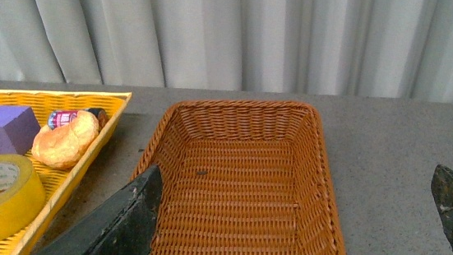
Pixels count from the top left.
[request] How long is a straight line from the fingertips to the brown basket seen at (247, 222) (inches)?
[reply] 12.8
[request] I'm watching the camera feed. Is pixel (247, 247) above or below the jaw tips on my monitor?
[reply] below
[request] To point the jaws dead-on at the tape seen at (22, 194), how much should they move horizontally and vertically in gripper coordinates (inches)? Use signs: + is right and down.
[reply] -11.8, 8.9
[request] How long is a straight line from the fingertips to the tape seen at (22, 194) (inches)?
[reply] 16.8
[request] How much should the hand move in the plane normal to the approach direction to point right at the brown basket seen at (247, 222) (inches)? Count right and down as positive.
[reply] -1.1, 10.2
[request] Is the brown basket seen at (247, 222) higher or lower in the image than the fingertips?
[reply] lower
